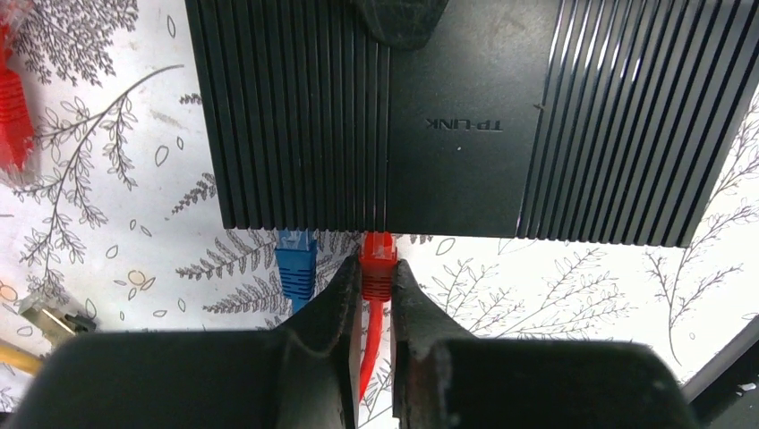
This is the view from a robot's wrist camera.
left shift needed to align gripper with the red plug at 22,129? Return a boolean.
true
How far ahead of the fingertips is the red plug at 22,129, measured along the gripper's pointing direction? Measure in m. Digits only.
0.023
